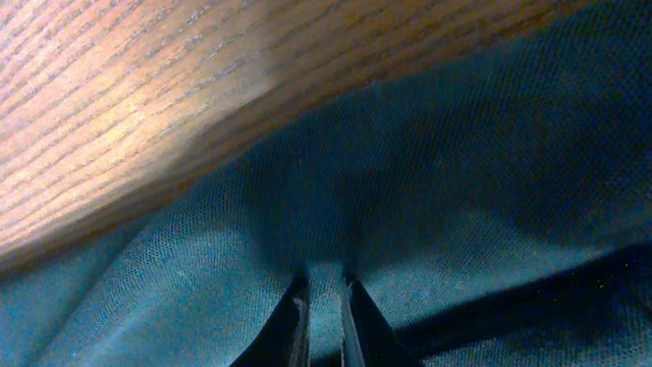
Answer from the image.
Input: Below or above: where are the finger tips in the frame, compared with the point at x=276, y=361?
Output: above
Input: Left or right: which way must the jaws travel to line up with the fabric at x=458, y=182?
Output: right
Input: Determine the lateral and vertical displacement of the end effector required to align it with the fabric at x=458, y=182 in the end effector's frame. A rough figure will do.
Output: right by 37 mm, up by 33 mm
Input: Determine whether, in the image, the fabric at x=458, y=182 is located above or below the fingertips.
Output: above
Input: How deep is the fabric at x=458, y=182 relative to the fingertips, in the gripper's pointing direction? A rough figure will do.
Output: 11 mm
